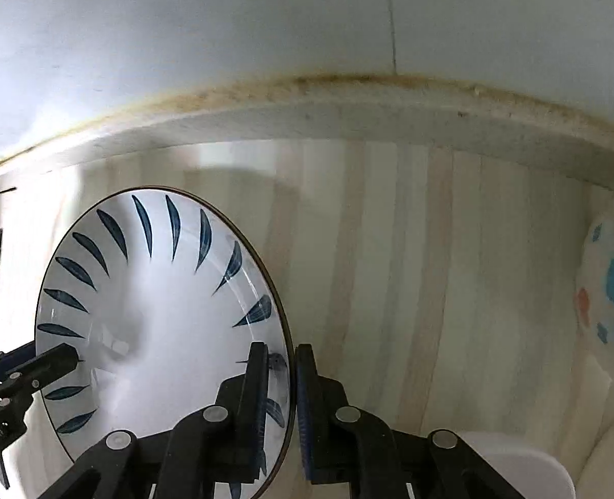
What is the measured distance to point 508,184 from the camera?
128 millimetres

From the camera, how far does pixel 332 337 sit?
13.7cm

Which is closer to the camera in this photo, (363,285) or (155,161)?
(363,285)

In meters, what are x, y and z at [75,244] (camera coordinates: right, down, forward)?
(-0.136, -0.006, 0.149)

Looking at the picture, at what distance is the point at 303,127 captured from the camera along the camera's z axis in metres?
0.14

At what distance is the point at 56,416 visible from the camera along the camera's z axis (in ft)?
0.44

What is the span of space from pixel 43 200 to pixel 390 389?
332 mm

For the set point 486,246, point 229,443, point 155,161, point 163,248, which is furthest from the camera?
point 155,161

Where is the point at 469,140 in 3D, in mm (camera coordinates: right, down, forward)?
(74, -50, 123)

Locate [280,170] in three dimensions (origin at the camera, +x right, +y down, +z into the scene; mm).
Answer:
(-13, -40, 157)

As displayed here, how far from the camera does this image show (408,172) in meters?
0.14

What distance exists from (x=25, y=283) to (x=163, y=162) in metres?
0.21

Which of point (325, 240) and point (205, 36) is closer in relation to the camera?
point (205, 36)

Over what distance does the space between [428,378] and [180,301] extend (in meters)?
0.13

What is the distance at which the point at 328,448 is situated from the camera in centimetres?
6.6

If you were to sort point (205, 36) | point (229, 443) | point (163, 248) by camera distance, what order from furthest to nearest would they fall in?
point (163, 248)
point (205, 36)
point (229, 443)

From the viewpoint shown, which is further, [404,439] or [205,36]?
[205,36]

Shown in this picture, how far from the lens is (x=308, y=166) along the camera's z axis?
0.502 feet

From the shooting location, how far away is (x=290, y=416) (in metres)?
0.11

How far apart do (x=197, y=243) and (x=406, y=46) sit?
0.12 meters

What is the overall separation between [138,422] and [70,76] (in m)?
0.20

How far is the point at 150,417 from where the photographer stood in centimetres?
15.0

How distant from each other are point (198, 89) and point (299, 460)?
0.616 ft
